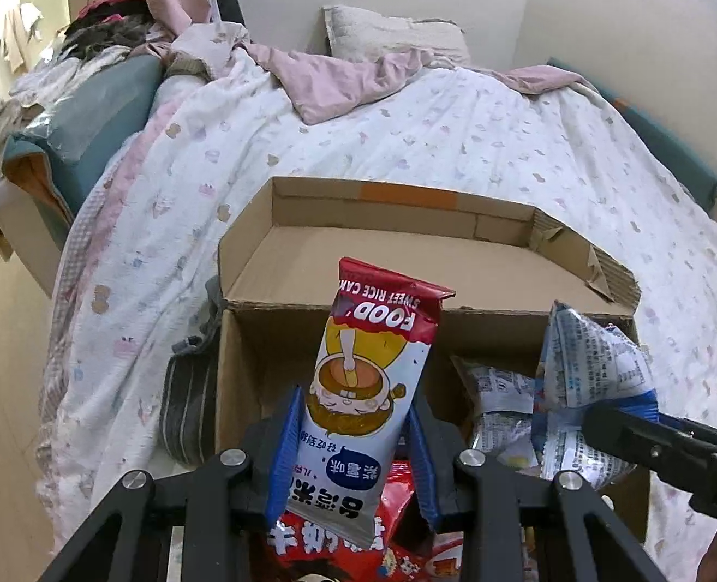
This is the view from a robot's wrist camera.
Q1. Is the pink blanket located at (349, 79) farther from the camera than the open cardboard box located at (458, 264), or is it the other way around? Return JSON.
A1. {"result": "pink blanket"}

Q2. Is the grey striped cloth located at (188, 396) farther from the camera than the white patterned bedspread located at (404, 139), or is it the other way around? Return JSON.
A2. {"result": "white patterned bedspread"}

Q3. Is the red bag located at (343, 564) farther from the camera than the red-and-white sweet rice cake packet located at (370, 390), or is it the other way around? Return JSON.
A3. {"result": "red bag"}

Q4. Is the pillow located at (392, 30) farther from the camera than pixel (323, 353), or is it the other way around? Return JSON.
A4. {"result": "pillow located at (392, 30)"}

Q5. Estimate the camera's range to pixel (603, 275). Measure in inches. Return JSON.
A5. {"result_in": 9.2}

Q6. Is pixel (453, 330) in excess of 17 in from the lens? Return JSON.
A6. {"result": false}

